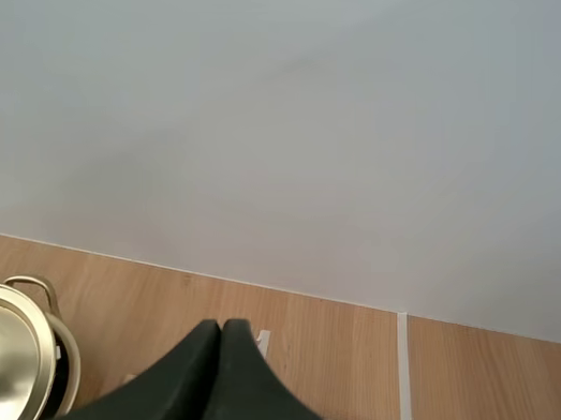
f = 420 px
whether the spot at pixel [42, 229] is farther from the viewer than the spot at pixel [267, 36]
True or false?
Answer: True.
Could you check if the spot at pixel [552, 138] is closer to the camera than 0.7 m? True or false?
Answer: True.
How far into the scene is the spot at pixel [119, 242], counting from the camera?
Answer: The camera is separated from the spot at pixel [119, 242] by 0.512 m.
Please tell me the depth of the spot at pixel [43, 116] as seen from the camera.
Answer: From the look of it, the spot at pixel [43, 116] is 0.380 m from the camera.
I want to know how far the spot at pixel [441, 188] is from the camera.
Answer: The range from the camera to the spot at pixel [441, 188] is 0.369 m.
